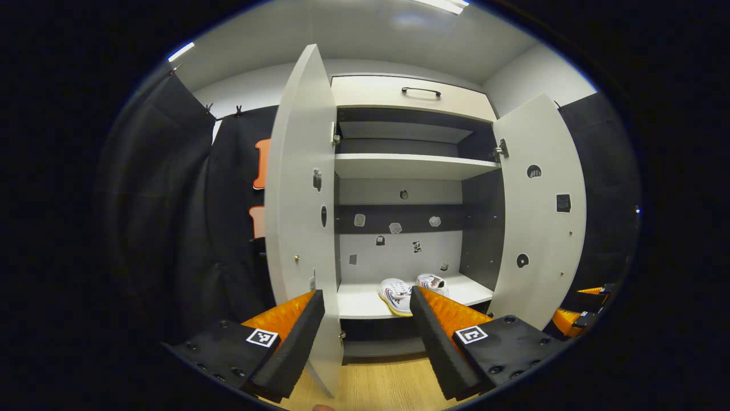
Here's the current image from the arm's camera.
Input: In this photo, does the spot at (447, 197) lie less than 30 cm from the point the shot was taken from? Return JSON.
Output: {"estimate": false}
Input: Depth to the spot at (283, 257), please. I need it in centimetres. Return JSON.
Output: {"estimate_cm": 15.2}
Input: The spot at (380, 257) vs the spot at (320, 73): is the first one farther from the camera? Return JSON.
Output: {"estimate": true}
